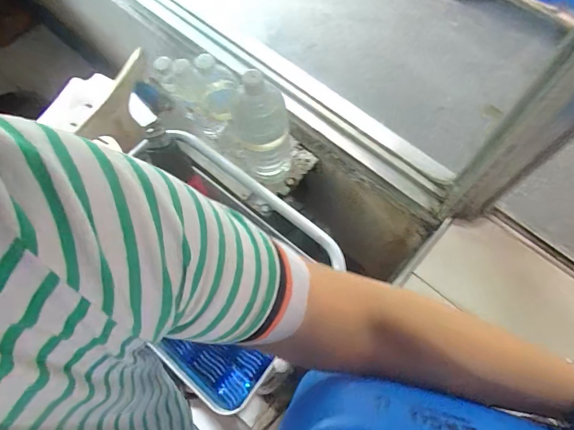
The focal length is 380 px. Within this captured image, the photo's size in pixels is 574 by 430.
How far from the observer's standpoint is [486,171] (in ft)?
1.641

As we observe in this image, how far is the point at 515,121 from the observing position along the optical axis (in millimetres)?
435

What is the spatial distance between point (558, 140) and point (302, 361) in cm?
37.5

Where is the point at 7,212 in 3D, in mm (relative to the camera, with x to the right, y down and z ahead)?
(-97, -1, 136)

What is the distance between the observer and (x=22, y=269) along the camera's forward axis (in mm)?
141

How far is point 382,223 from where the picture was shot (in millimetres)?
833

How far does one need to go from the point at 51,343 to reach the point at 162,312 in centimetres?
4.5

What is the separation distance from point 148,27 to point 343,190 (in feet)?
2.177

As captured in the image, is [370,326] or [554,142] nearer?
[370,326]

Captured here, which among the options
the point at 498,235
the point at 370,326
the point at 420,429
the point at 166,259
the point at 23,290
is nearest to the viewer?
the point at 23,290

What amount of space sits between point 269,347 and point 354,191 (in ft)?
1.916

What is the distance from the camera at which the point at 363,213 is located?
34.08 inches

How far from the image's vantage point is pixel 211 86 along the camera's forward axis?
2.170 ft

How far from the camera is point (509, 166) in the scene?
0.473 metres

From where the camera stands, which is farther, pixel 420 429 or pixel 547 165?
pixel 547 165

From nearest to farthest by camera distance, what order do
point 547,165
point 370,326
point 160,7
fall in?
point 370,326
point 160,7
point 547,165

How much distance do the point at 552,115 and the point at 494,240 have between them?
29.7 centimetres

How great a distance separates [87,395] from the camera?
0.181 metres

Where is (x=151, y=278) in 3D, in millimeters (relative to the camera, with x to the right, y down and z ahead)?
(-61, 29, 175)

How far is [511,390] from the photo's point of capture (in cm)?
27.0

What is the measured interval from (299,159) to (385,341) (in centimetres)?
57.1

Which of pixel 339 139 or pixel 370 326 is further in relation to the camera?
pixel 339 139

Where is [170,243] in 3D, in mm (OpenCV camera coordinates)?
(-53, 13, 176)
